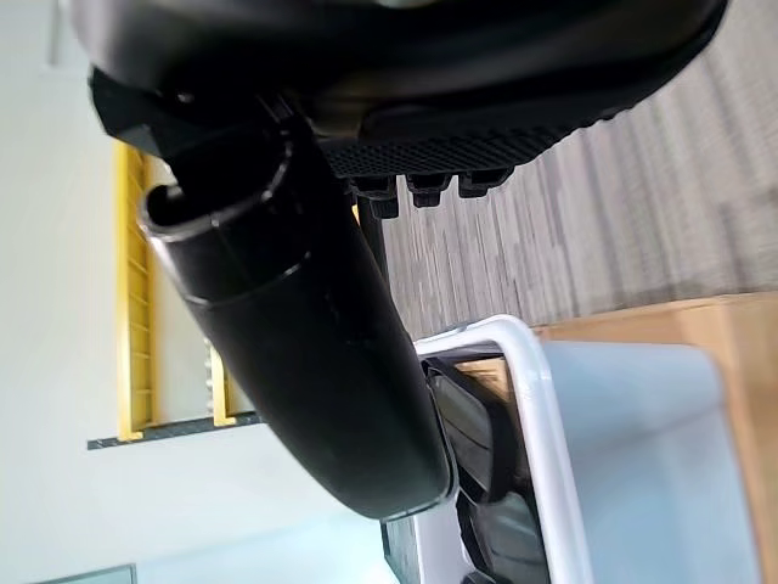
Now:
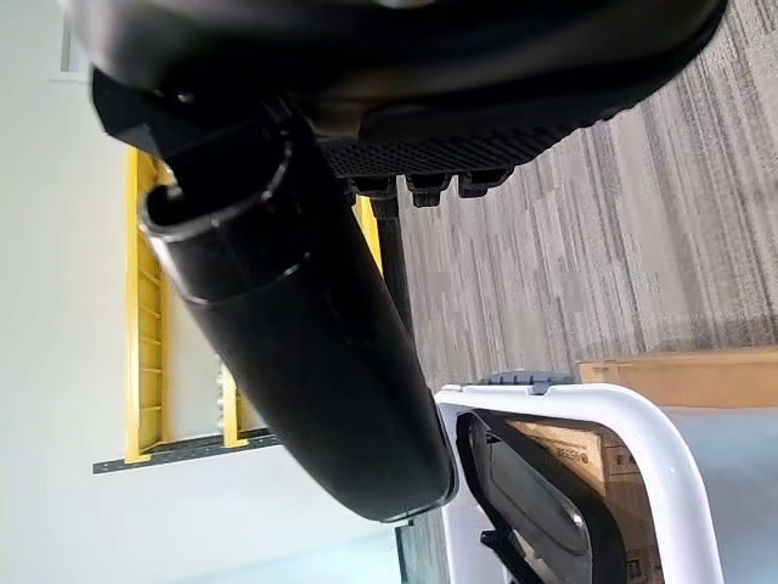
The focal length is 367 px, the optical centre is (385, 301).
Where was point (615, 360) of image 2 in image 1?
[548, 324]
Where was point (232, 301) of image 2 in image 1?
on the gripper
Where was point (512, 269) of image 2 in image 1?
[478, 256]
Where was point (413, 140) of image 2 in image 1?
on the gripper
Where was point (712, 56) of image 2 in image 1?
hidden
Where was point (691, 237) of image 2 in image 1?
[612, 225]
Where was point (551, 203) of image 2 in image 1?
[509, 197]
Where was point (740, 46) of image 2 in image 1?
hidden
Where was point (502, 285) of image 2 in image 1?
[470, 271]
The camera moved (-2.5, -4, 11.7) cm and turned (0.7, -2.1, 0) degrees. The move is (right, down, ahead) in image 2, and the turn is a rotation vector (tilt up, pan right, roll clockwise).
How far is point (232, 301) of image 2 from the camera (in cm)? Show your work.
Same point in image 1: it moves with the camera, so can't triangulate
Depth ~ 5.7 cm
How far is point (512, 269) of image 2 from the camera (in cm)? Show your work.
Same point in image 1: (478, 256)
Lens distortion: small
Without the rotation = (478, 256) rotated by (-0.7, 2.1, 0) degrees = (492, 260)
Shift in x = 492 - 512 = -20 px
Pixels from centre = 492 - 385 = 107 px
Depth = (focal length * move right - pixels from centre * move ahead) / shift = (367 * (-2.5) - 107 * 11.7) / (-20) = (-917.5 - 1251.9) / (-20) = -2169.4 / (-20) = 108.5 cm
